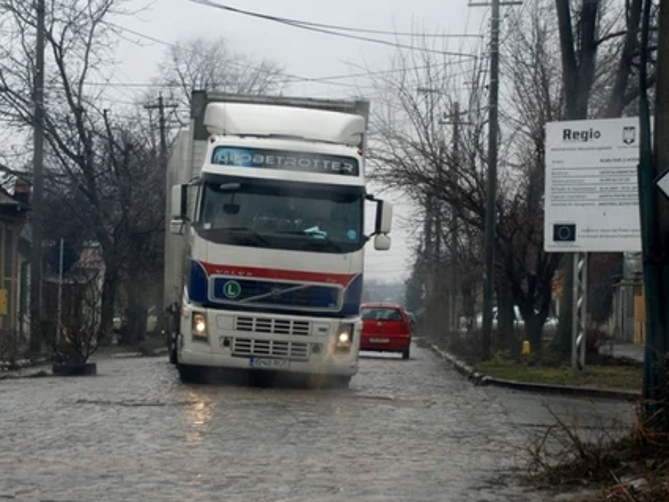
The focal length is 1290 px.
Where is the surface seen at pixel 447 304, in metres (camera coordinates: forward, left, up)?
(60.05, -5.23, -2.47)

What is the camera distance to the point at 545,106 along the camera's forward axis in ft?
100

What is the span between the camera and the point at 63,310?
24.3 metres

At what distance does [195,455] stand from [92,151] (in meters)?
30.7

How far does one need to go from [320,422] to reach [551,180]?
37.4 feet

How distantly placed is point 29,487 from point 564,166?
54.6 feet

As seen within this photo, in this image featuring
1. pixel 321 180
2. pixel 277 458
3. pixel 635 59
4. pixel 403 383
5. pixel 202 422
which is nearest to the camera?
pixel 277 458

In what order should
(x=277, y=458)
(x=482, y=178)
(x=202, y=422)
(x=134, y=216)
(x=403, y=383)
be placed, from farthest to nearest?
(x=134, y=216) → (x=482, y=178) → (x=403, y=383) → (x=202, y=422) → (x=277, y=458)

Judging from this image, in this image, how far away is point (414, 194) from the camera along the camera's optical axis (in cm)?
3184

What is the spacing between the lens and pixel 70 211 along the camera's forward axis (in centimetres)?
4609

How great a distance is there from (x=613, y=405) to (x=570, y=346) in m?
10.5

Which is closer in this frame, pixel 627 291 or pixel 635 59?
pixel 635 59

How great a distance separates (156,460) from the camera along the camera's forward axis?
409 inches

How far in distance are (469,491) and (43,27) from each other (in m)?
24.7

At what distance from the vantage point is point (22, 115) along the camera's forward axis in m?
36.4

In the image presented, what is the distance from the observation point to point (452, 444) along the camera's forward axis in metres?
12.4

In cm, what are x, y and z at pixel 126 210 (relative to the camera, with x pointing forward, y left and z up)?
(4042, 653, 129)

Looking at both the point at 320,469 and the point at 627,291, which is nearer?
the point at 320,469

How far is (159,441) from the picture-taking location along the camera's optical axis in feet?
38.3

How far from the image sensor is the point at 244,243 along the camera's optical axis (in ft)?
59.6

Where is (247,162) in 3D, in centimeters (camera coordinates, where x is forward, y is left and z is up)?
(1849, 124, 126)

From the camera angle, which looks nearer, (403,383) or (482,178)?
(403,383)

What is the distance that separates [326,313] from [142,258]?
87.2ft
